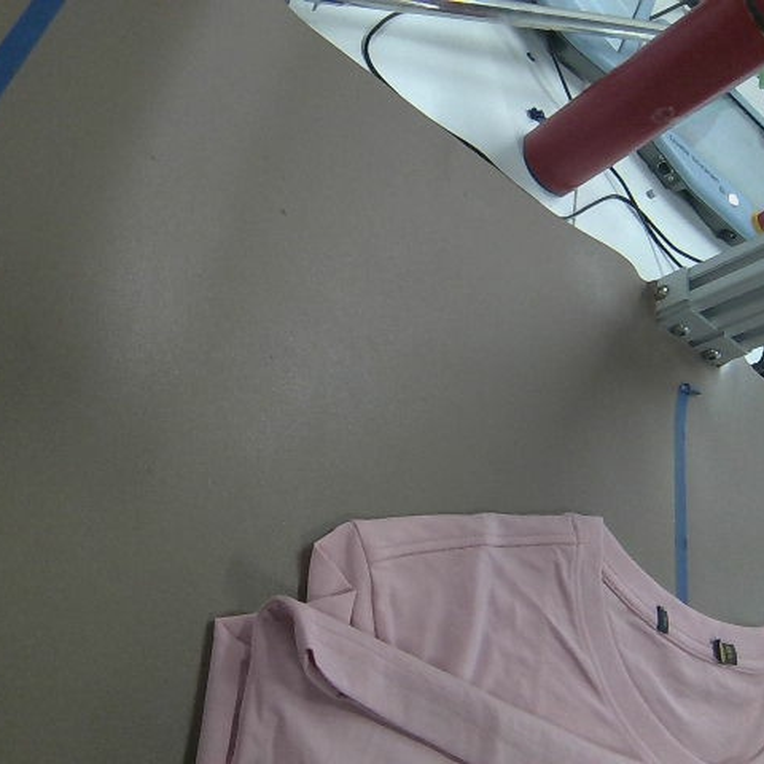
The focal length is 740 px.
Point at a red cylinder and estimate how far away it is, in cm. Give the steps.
Pixel: (645, 88)
Endpoints: (645, 45), (692, 112)
Apparent span = √((692 − 645)² + (112 − 45)²) = 82 px
Real span ≈ 6.0 cm
Depth = focal length × real span ÷ apparent span = 740 × 6.0 ÷ 82 = 54.1 cm
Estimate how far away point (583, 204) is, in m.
0.665
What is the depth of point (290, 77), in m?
0.357
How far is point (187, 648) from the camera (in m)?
0.242
